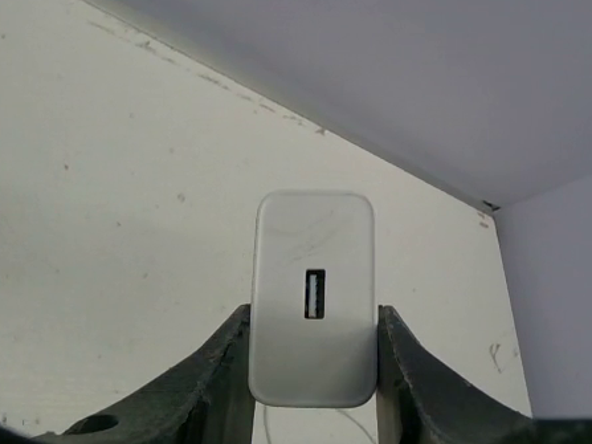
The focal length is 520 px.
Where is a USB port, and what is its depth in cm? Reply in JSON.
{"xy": [315, 277], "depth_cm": 12.3}
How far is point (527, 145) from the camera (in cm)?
79.6
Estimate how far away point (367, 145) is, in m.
0.721
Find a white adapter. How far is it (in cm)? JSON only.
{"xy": [311, 324], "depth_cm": 12.1}
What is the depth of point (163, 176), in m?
0.451
